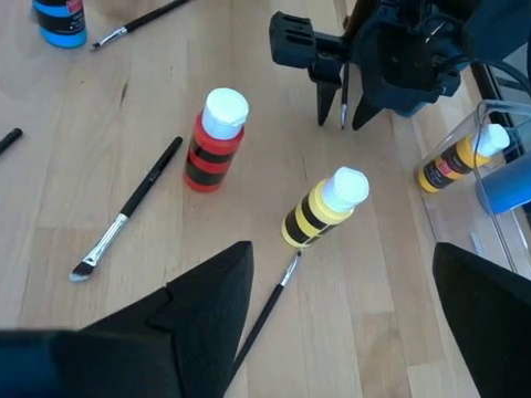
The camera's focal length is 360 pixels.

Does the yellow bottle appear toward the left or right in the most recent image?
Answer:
right
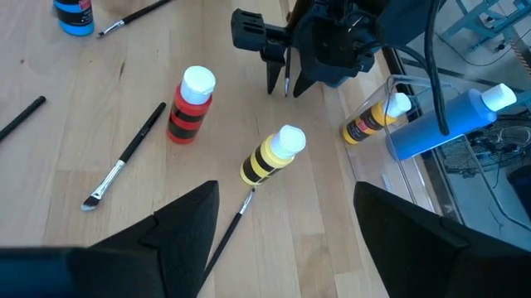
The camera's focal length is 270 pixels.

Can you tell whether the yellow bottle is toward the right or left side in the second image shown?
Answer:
right
